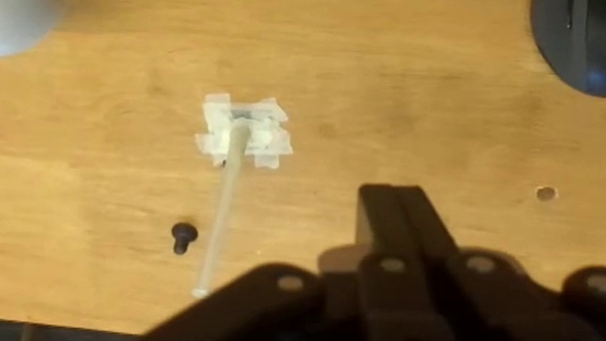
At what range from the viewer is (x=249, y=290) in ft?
0.386

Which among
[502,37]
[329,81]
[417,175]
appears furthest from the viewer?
[417,175]

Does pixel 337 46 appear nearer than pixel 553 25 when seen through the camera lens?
No

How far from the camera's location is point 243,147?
0.362 m

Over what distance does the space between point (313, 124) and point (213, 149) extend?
0.055 metres

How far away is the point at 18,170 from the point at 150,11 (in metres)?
0.136

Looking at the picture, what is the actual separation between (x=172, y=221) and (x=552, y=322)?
0.327m

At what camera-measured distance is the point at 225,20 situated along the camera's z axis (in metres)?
0.330

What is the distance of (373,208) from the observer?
156 millimetres

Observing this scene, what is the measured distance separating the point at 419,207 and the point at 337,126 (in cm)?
20.6

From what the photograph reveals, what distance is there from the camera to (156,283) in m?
0.449

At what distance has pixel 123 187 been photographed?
15.83 inches

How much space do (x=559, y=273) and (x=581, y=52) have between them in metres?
0.164

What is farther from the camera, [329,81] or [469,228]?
[469,228]

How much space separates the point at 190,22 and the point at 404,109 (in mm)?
109

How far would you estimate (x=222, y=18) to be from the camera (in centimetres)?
32.9

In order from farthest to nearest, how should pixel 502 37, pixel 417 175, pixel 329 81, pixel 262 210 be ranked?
1. pixel 262 210
2. pixel 417 175
3. pixel 329 81
4. pixel 502 37

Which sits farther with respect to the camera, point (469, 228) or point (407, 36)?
point (469, 228)

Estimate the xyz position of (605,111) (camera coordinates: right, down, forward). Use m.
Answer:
(0.138, -0.027, 0.344)

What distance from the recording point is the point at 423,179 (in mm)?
379

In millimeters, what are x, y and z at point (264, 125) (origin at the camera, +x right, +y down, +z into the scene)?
(-20, -23, 366)

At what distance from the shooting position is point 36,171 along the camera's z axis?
1.315ft

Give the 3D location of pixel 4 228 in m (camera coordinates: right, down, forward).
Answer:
(-0.181, 0.035, 0.433)
